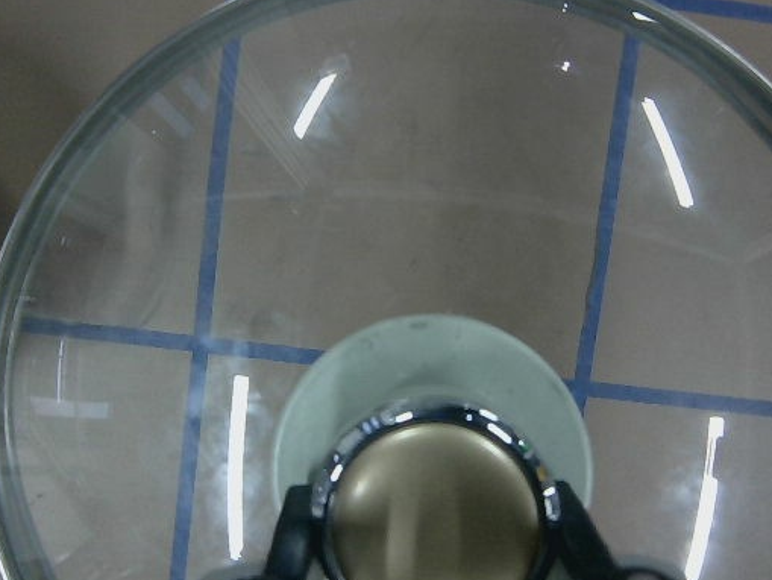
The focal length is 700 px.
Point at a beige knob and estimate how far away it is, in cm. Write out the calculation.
Position in the image: (433, 512)
Edge pixels: (331, 523), (539, 523)
Span in the image = 539 - 331 = 208 px
Real span: about 4.1 cm
Depth = focal length * real span / span in the image = 700 * 4.1 / 208 = 13.8 cm
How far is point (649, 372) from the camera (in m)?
0.439
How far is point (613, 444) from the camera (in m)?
0.443
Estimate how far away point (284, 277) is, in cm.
41.6
